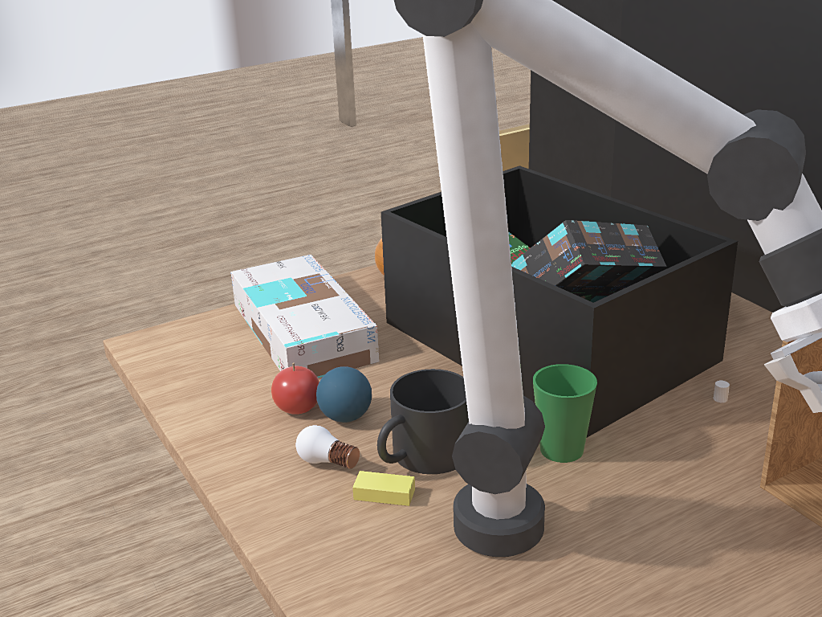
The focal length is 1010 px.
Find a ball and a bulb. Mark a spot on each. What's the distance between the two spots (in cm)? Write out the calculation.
Ball: at (343, 394), depth ≈ 117.9 cm
Bulb: at (325, 447), depth ≈ 112.1 cm
Offset across the image ≈ 5.6 cm
Depth offset = 117.9 - 112.1 = 5.8 cm
Straight-line distance = √(offset across the image² + depth offset²) = √(5.6² + 5.8²) = 8.1 cm
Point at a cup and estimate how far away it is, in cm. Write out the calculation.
Position in the image: (564, 410)
Opposite edges: (565, 364), (565, 462)
Size in the image = 462 - 364 = 98 px
True size ≈ 10.9 cm
Depth = focal length · true size / size in the image = 1010 · 10.9 / 98 = 112.3 cm
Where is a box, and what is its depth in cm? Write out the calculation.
Position in the image: (304, 316)
Opposite edges: (252, 329), (358, 306)
Size in the image = √((358 - 252)² + (329 - 306)²) = 108 px
True size ≈ 15.7 cm
Depth = focal length · true size / size in the image = 1010 · 15.7 / 108 = 146.8 cm
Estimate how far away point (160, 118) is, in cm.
490.8
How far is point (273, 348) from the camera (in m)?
1.337
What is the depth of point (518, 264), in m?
1.245
